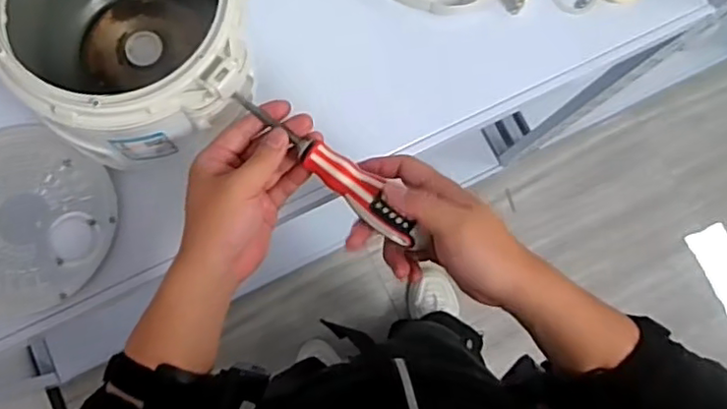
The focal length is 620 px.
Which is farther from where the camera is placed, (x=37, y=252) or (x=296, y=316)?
(x=296, y=316)

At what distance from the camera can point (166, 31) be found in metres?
0.571

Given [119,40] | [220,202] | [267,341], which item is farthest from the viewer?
[267,341]

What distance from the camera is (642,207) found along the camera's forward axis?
1.697 metres

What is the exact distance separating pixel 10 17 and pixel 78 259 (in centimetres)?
24.1

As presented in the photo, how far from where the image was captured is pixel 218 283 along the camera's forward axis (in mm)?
453

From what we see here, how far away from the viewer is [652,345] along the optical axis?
1.559 feet

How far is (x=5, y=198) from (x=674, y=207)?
161.8cm

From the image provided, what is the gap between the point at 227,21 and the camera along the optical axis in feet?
1.527

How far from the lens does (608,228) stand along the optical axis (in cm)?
169.4

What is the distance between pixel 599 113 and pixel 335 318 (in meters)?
0.874

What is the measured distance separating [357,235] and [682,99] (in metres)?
1.584

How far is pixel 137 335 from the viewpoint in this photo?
17.44 inches

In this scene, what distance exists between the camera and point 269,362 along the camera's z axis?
1608mm

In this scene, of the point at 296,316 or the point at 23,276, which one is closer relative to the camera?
the point at 23,276

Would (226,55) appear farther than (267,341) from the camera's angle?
No

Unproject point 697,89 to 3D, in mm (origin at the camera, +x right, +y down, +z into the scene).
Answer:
(929, -324, 1785)

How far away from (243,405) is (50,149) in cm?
35.1

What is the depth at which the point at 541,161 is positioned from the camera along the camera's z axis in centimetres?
167.5

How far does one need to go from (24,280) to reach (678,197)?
5.305 ft

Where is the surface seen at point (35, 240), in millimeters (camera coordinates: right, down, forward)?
(-327, 35, 602)

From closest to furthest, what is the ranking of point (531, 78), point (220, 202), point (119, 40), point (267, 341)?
1. point (220, 202)
2. point (119, 40)
3. point (531, 78)
4. point (267, 341)

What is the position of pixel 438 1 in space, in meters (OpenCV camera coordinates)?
(0.081, -0.225, 0.678)
